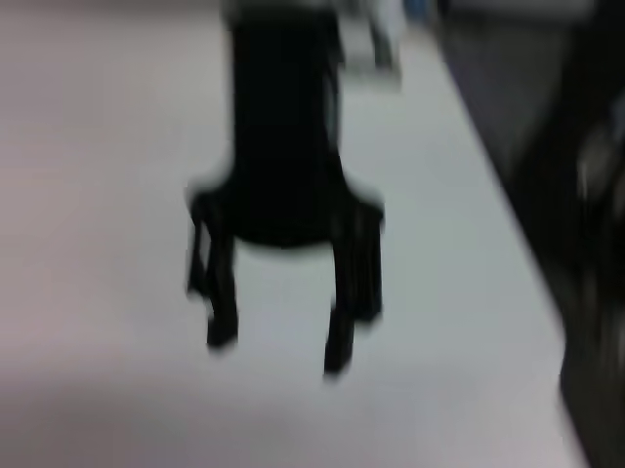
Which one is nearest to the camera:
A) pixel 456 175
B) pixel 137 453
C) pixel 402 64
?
pixel 137 453

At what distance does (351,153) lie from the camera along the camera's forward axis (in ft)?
1.592

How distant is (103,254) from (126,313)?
0.049 meters

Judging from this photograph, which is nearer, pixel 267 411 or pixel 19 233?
pixel 267 411

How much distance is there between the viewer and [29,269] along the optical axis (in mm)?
377

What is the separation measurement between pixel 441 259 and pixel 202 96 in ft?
0.794

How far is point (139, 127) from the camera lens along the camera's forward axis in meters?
0.471

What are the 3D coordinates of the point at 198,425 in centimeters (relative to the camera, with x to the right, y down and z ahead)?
(-5.9, 10.3, 32.9)

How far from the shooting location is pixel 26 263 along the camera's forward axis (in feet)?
1.244

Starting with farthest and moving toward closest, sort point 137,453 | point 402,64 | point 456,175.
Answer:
1. point 402,64
2. point 456,175
3. point 137,453

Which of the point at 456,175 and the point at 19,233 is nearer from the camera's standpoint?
the point at 19,233

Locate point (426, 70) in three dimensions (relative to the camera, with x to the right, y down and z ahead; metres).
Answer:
(0.115, -0.160, 0.571)

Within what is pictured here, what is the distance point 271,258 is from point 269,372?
0.085 metres

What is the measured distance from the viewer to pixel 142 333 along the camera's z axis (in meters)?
0.359

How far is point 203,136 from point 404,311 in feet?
0.692

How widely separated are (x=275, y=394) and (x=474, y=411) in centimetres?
11.8

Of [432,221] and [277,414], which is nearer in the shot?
[277,414]

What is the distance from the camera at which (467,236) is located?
445 mm

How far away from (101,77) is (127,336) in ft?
0.822

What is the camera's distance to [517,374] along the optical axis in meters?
0.374

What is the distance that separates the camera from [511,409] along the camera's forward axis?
35.9 cm

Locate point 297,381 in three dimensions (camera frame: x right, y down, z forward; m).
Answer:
(-0.005, 0.085, 0.353)

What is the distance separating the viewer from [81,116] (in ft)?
1.541
